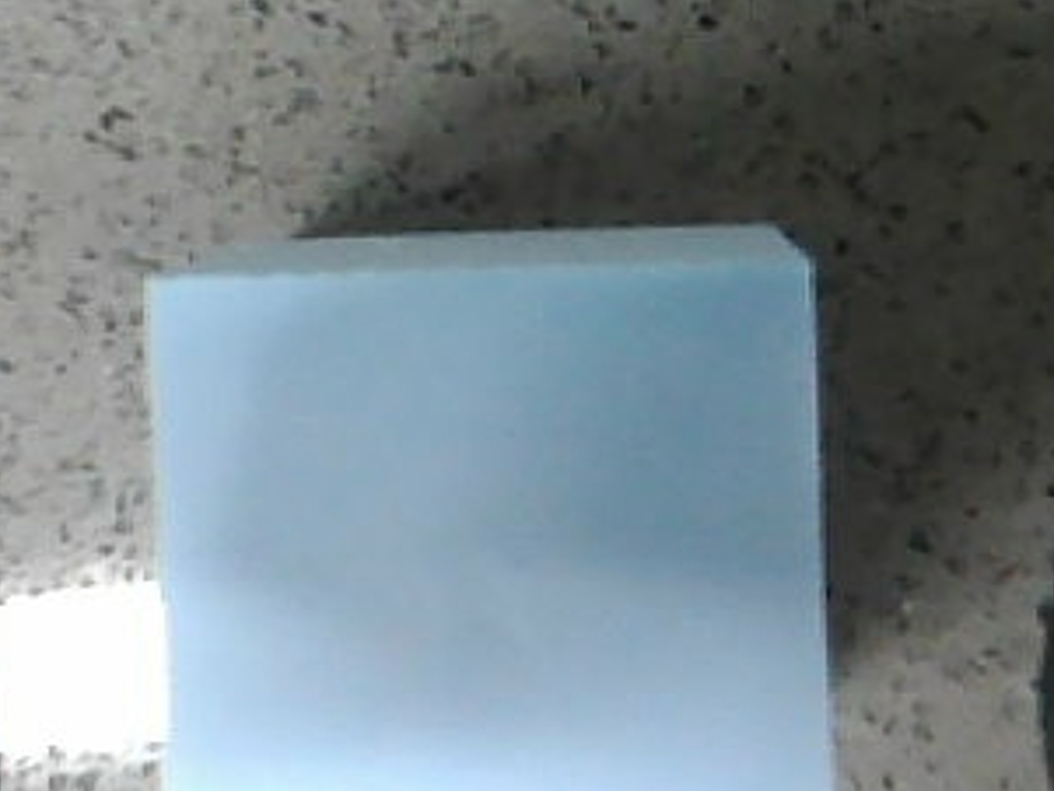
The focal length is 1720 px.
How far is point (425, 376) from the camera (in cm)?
15.4
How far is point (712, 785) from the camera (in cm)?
15.1
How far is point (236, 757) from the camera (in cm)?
15.5
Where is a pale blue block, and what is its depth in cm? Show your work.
Pixel: (488, 481)
Endpoints: (170, 617), (821, 598)
Span in pixels = √((821 - 170)² + (617 - 598)²) = 651 px
Physical span ≈ 5.8 cm
Distance from the camera = focal length × physical span / span in pixels = 1720 × 5.8 / 651 = 15.3 cm
